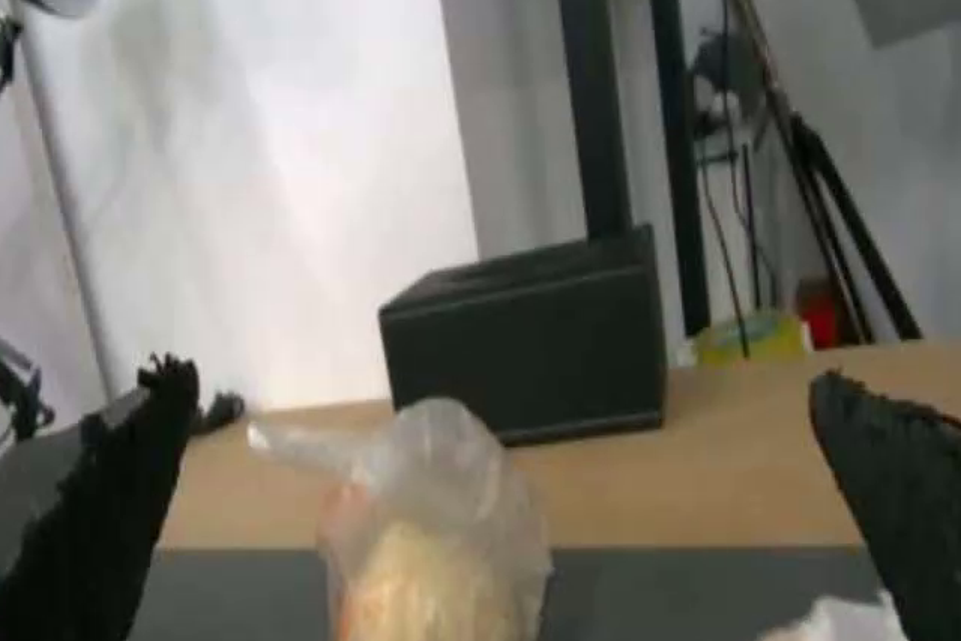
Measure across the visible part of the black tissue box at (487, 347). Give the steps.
True span ≈ 20.8 cm
Edge pixels: (386, 361), (661, 325)
Span in the image = sqrt((661 - 386)^2 + (361 - 325)^2) = 277 px
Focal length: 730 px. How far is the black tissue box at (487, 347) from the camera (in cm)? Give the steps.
Depth = focal length * true span / span in the image = 730 * 20.8 / 277 = 54.8 cm
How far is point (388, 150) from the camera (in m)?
0.713
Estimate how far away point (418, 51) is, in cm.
67.5
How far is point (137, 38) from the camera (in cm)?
80.3
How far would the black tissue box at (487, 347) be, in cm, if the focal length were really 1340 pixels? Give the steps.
Depth = focal length * true span / span in the image = 1340 * 20.8 / 277 = 100.6 cm
